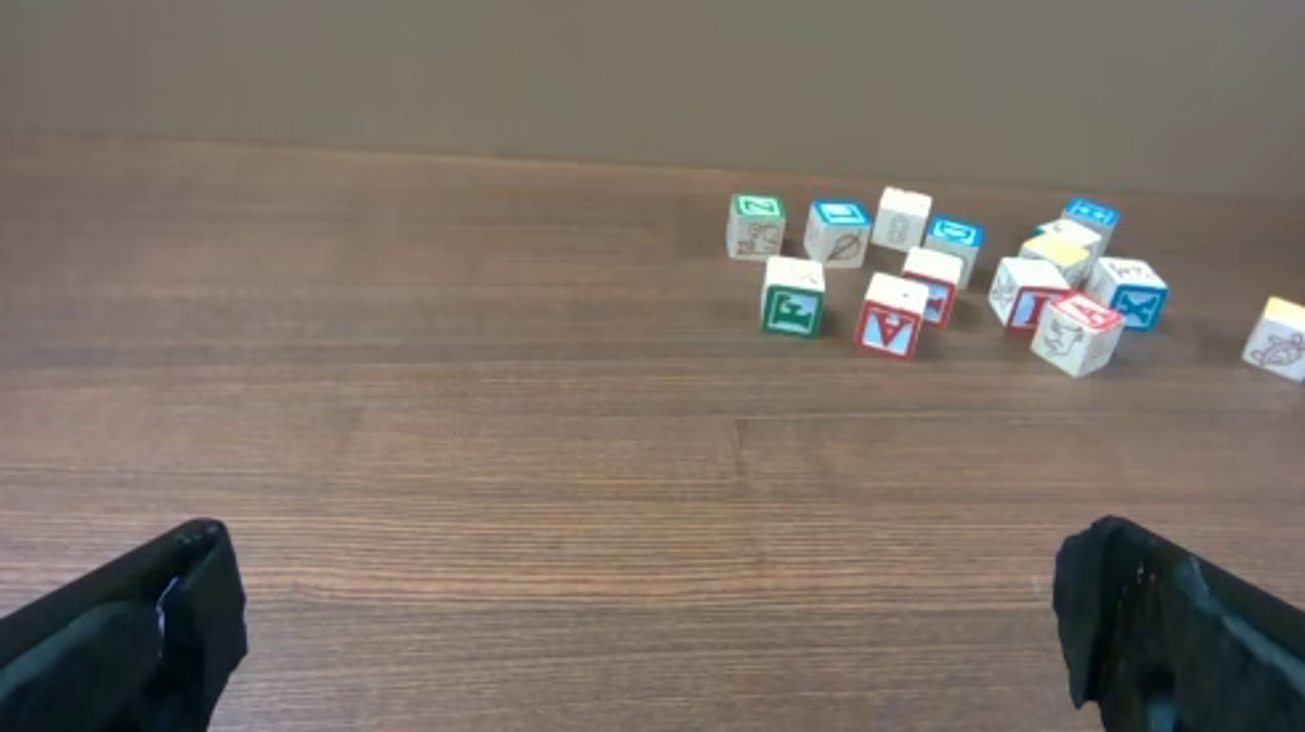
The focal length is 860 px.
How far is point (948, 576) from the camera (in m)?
0.322
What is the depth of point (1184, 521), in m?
0.360
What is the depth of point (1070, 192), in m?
0.664
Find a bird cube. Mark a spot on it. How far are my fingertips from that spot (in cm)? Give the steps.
Where the fingertips would meet: pixel (655, 563), depth ≈ 9.5 cm
Bird cube: pixel (1290, 335), depth ≈ 45.6 cm
Ahead = object depth - fingertip depth = 45.6 - 9.5 = 36.1 cm
Right of the fingertips ≈ 33.6 cm
Down from the fingertips ≈ 0.7 cm
Total distance = √(ahead² + right² + down²) = √(36.1² + 33.6² + 0.7²) = 49.3 cm
